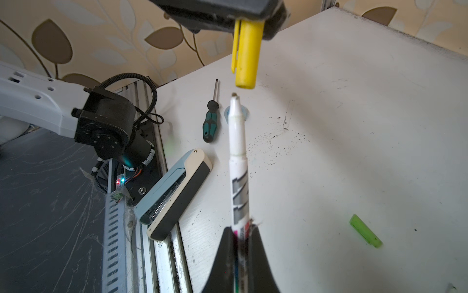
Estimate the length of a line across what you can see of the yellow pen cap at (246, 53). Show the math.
Actual size ≈ 1.4 cm
Endpoints: (232, 52), (259, 55)
Apparent size = √((259 − 232)² + (55 − 52)²) = 27 px
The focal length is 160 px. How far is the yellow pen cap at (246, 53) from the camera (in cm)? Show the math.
Depth = focal length × actual size ÷ apparent size = 160 × 1.4 ÷ 27 = 8.3 cm
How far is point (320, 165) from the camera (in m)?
0.299
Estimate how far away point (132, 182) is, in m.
0.330
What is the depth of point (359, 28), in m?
0.503
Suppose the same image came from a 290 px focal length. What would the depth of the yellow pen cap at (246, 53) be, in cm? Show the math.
Depth = focal length × actual size ÷ apparent size = 290 × 1.4 ÷ 27 = 15.0 cm
